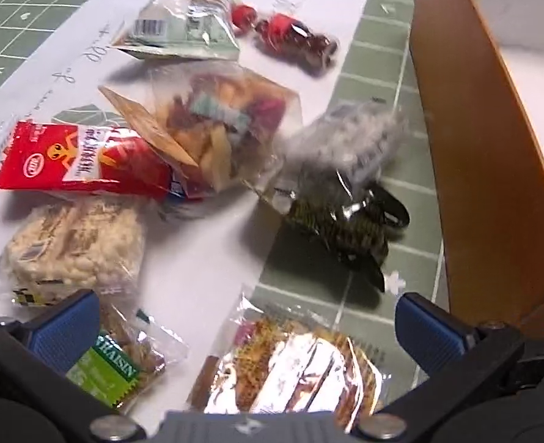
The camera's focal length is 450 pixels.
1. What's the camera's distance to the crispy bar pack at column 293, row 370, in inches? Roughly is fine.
8
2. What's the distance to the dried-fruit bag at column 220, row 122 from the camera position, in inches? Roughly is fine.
10
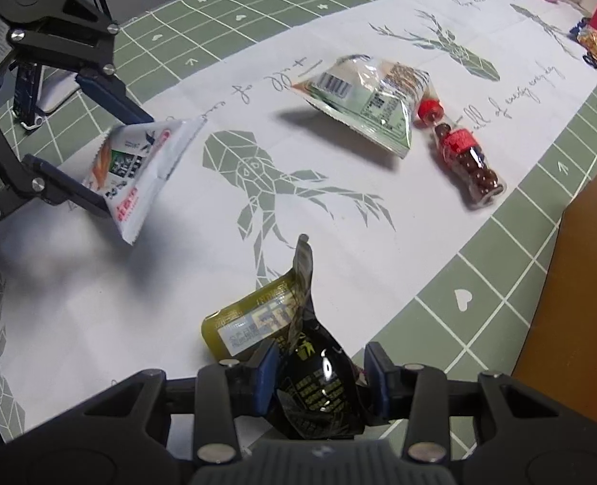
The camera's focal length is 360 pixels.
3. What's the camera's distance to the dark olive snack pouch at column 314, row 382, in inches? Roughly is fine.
5
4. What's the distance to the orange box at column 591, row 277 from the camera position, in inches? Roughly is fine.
6
